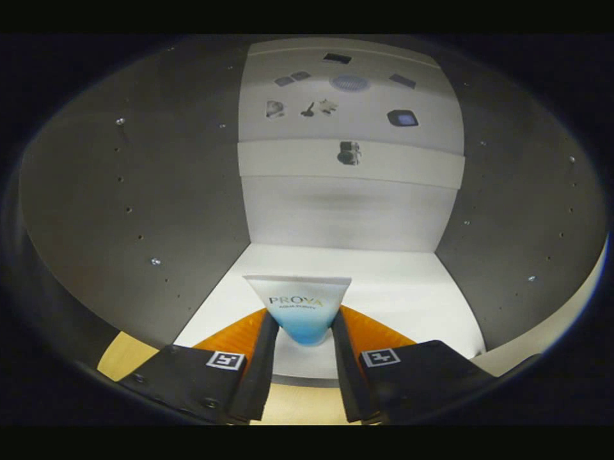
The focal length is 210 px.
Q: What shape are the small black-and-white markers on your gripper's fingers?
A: Roughly square
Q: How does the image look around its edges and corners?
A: It is darkened and curved there, as if seen through a fisheye lens.
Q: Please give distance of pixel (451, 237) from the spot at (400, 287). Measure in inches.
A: ~5.6 in.
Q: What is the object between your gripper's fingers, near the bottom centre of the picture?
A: A white-and-blue tube
